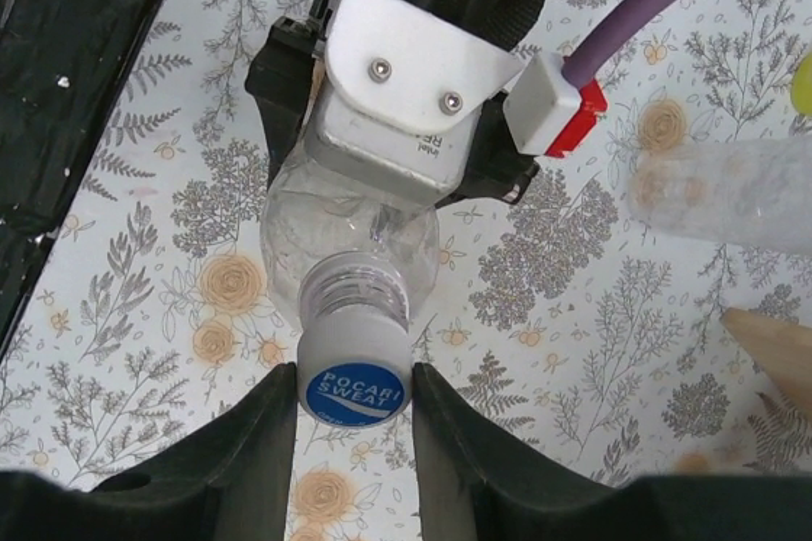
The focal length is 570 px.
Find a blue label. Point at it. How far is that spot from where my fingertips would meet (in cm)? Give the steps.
Where the fingertips would meet: at (354, 375), depth ≈ 14.9 cm
Blue label: at (351, 393), depth ≈ 13.5 cm
Forward = object depth − fingertip depth = 13.5 − 14.9 = -1.4 cm
Right of the fingertips ≈ -0.1 cm
Down from the fingertips ≈ 0.3 cm
Total distance = √(forward² + right² + down²) = √((-1.4)² + (-0.1)² + 0.3²) = 1.4 cm
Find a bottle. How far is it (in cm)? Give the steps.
Position in the image: (744, 193)
Edges: (725, 144), (725, 241)
Size in pixels = 241 − 144 = 97 px
True size ≈ 5.7 cm
Distance from the camera = focal length × true size ÷ size in pixels = 570 × 5.7 ÷ 97 = 33.5 cm
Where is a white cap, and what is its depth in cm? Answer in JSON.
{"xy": [354, 350], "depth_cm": 13.0}
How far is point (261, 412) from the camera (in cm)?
10.6
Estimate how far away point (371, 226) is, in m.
0.17
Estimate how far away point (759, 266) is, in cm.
45.1
